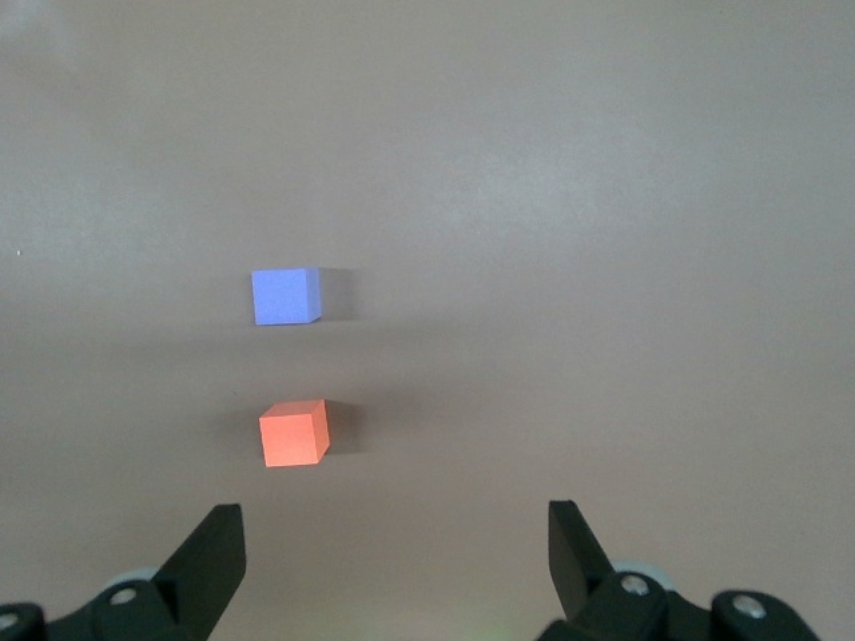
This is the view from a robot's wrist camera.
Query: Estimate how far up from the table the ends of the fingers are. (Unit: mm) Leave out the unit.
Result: 465
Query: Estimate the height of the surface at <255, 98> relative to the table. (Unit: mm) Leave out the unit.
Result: 0
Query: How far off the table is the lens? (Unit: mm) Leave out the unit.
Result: 617
